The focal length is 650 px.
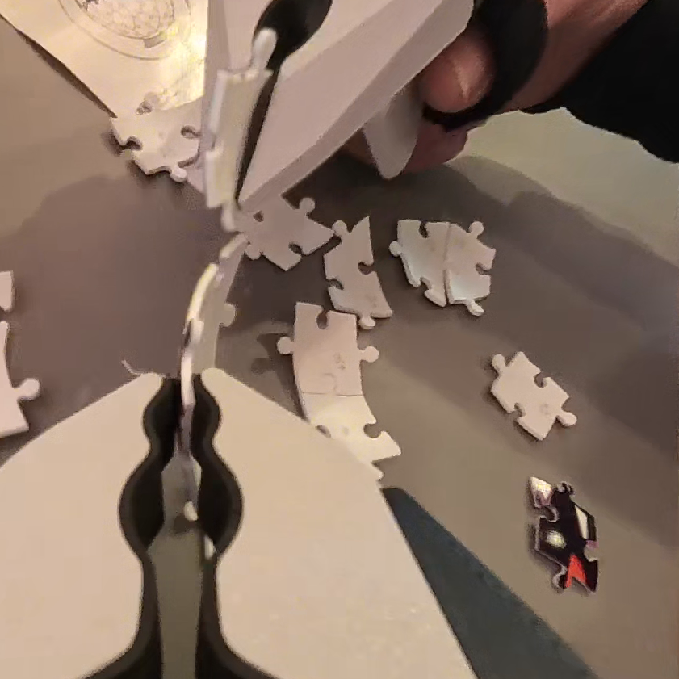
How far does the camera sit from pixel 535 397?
0.895 ft

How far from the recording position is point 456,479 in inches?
9.30

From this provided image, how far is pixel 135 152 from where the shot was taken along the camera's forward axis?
0.22 m

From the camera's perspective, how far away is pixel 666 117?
29.1 centimetres

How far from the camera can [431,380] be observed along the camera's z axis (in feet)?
0.82

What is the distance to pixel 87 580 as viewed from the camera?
0.232 ft

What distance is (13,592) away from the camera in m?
0.07
